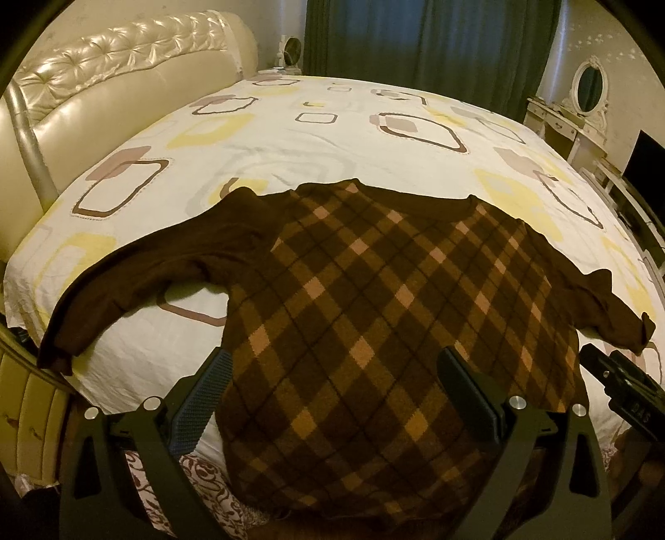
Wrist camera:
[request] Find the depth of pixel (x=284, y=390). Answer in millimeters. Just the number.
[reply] 175
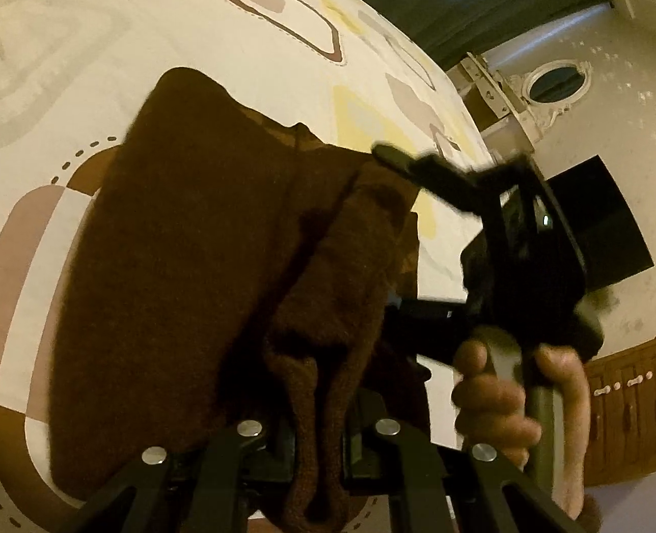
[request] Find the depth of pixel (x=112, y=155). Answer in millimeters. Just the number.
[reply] 150
